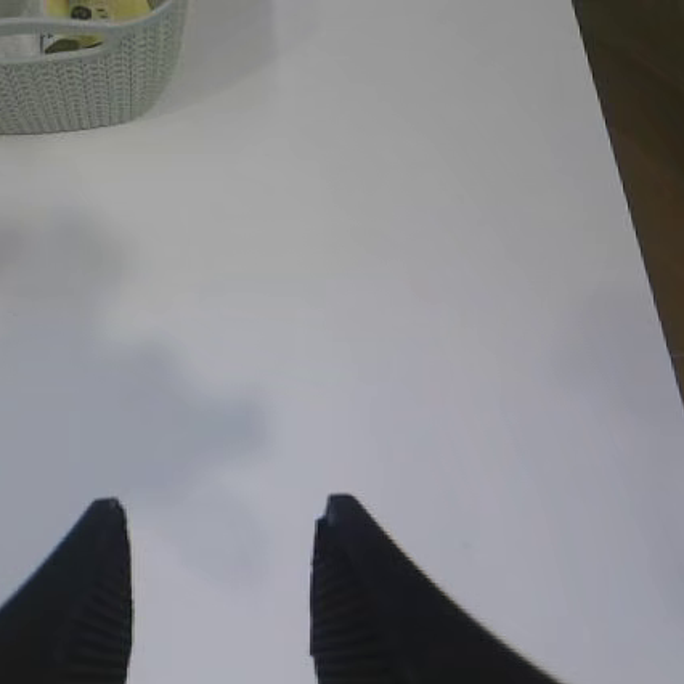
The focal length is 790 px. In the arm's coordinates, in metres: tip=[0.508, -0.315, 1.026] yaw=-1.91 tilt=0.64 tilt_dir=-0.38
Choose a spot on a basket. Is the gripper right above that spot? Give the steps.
Basket: pixel (16, 97)
Where the gripper would land: (193, 522)
Gap right in the picture ≈ -0.082 m
Gap up in the picture ≈ 0.195 m
Picture right, in the arm's axes = (cos(yaw), sin(yaw)) = (cos(-1.91), sin(-1.91)) = (-0.333, -0.943)
Picture up, in the arm's axes = (-sin(yaw), cos(yaw)) = (0.943, -0.333)
Move = gap right · picture right + gap up · picture up = -0.082 · (-0.333, -0.943) + 0.195 · (0.943, -0.333) = (0.211, 0.012) m
Goal = tip + move = (0.508, -0.315) + (0.211, 0.012) = (0.719, -0.303) m
Distance to move = √(0.211² + 0.012²) = 0.211 m
Lined up (within 0.02 m)? 0.211 ≥ 0.02, so no
